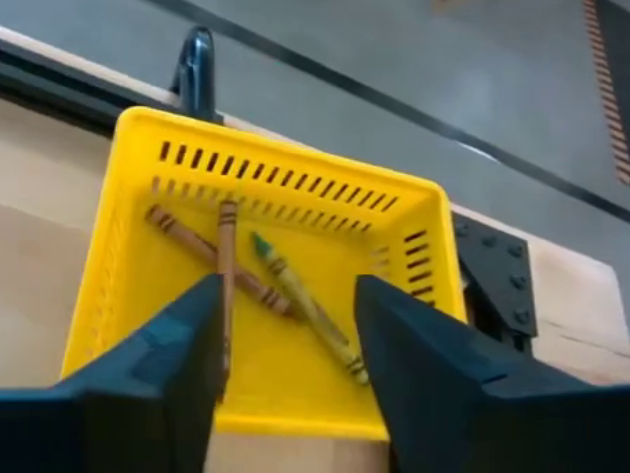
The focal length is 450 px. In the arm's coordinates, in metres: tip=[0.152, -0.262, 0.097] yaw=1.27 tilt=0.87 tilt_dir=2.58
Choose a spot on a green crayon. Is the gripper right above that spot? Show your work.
Green crayon: pixel (335, 341)
Where the gripper would land: (213, 370)
Gap right in the image ≈ 0.060 m
Gap up in the image ≈ 0.016 m
Image right, in the arm's axes = (cos(yaw), sin(yaw)) = (cos(1.27), sin(1.27)) = (0.296, 0.955)
Image up, in the arm's axes = (-sin(yaw), cos(yaw)) = (-0.955, 0.296)
Move = gap right × image right + gap up × image up = 0.060 × (0.296, 0.955) + 0.016 × (-0.955, 0.296) = (0.002, 0.062) m
Target = tip + move = (0.152, -0.262) + (0.002, 0.062) = (0.154, -0.200) m
Length of the move = √(0.002² + 0.062²) = 0.062 m
Lined up (within 0.02 m)? 0.062 ≥ 0.02, so no
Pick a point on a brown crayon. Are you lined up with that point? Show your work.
Brown crayon: pixel (268, 295)
Where the gripper would land: (213, 370)
Gap right in the image ≈ 0.024 m
Gap up in the image ≈ 0.036 m
Image right, in the arm's axes = (cos(yaw), sin(yaw)) = (cos(1.27), sin(1.27)) = (0.296, 0.955)
Image up, in the arm's axes = (-sin(yaw), cos(yaw)) = (-0.955, 0.296)
Move = gap right × image right + gap up × image up = 0.024 × (0.296, 0.955) + 0.036 × (-0.955, 0.296) = (-0.027, 0.034) m
Target = tip + move = (0.152, -0.262) + (-0.027, 0.034) = (0.125, -0.228) m
Length of the move = √((-0.027)² + 0.034²) = 0.043 m
Lined up (within 0.02 m)? 0.043 ≥ 0.02, so no
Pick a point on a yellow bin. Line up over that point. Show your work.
Yellow bin: pixel (350, 217)
Where the gripper would land: (213, 370)
Gap right in the image ≈ 0.062 m
Gap up in the image ≈ 0.076 m
Image right, in the arm's axes = (cos(yaw), sin(yaw)) = (cos(1.27), sin(1.27)) = (0.296, 0.955)
Image up, in the arm's axes = (-sin(yaw), cos(yaw)) = (-0.955, 0.296)
Move = gap right × image right + gap up × image up = 0.062 × (0.296, 0.955) + 0.076 × (-0.955, 0.296) = (-0.054, 0.082) m
Target = tip + move = (0.152, -0.262) + (-0.054, 0.082) = (0.098, -0.180) m
Length of the move = √((-0.054)² + 0.082²) = 0.098 m
Lined up before the move (within 0.02 m)? 0.098 ≥ 0.02, so no
